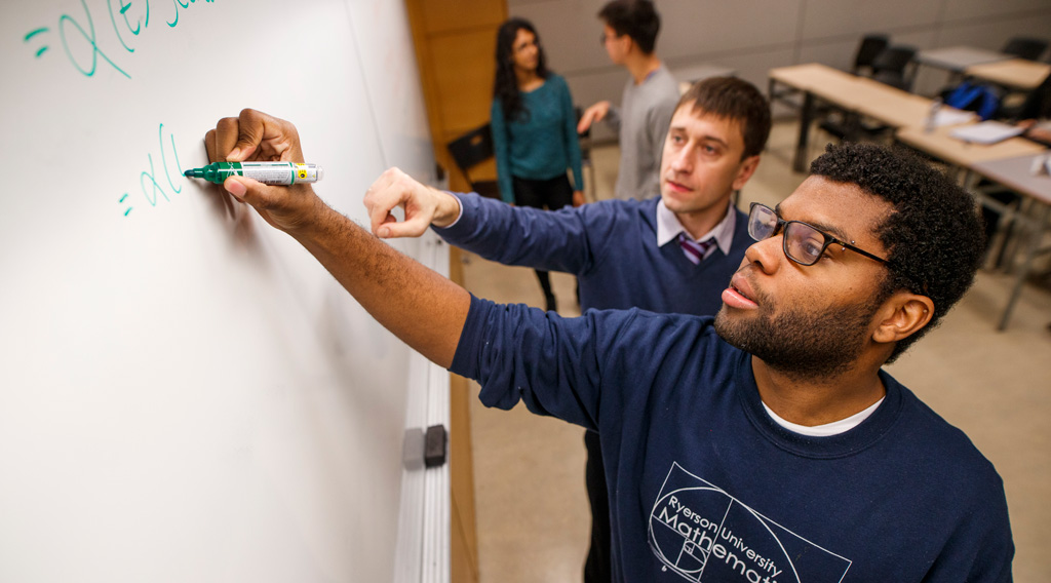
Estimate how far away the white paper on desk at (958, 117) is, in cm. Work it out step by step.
Opposite edges: (935, 119), (976, 115)
Actual size ≈ 28.4 cm
Size in the image = √((976 − 935)² + (119 − 115)²) = 41 px
Focal length ≈ 530 px
Distance from the camera = focal length × actual size / size in the image = 530 × 28.4 / 41 = 367.1 cm
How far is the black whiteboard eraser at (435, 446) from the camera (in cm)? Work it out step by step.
Opposite edges: (436, 424), (434, 468)
Actual size ≈ 11.0 cm
Size in the image = √((436 − 434)² + (468 − 424)²) = 44 px
Distance from the camera = focal length × actual size / size in the image = 530 × 11.0 / 44 = 132.5 cm
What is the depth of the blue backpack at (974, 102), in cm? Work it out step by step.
Opposite edges: (947, 91), (996, 112)
Actual size ≈ 38.5 cm
Size in the image = √((996 − 947)² + (112 − 91)²) = 53 px
Distance from the camera = focal length × actual size / size in the image = 530 × 38.5 / 53 = 385.0 cm
